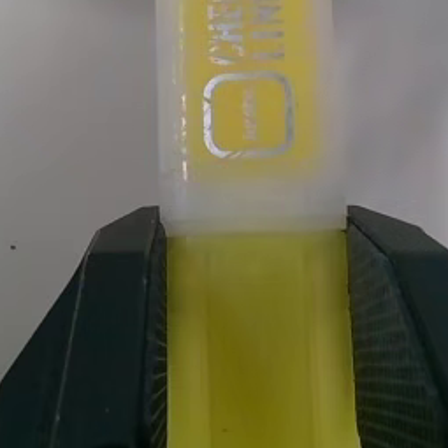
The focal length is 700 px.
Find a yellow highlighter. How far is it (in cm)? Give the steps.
Location: (253, 202)
Edges: (160, 129), (336, 123)
Span in the image = sqrt((336 - 160)**2 + (129 - 123)**2) = 176 px
True span ~ 2.3 cm
Depth = focal length * true span / span in the image = 700 * 2.3 / 176 = 9.1 cm
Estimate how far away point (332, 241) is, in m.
0.088
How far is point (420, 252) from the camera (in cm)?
7.7
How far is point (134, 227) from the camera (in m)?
0.087
